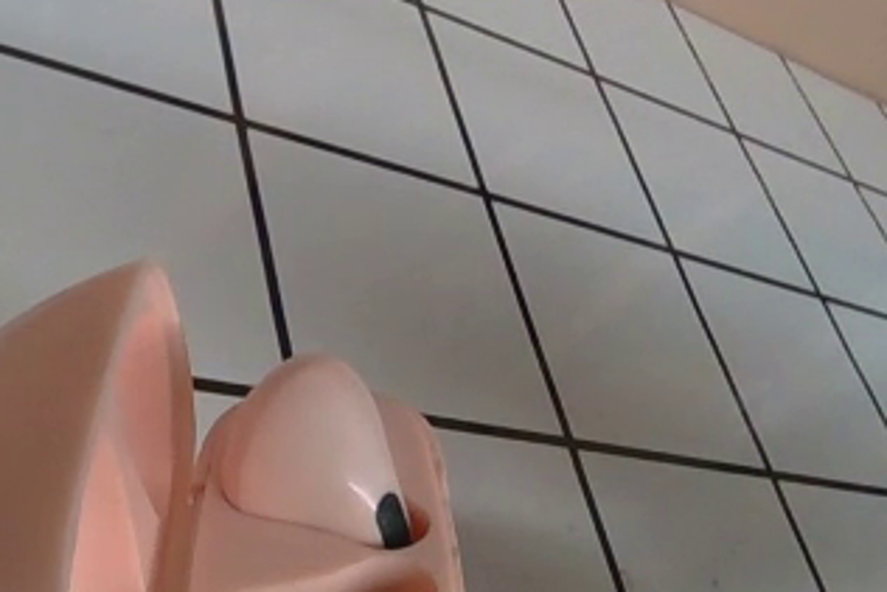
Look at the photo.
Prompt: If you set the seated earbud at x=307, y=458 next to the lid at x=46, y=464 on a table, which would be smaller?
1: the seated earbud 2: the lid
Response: 1

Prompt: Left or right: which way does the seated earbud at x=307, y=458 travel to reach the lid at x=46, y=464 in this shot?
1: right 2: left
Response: 2

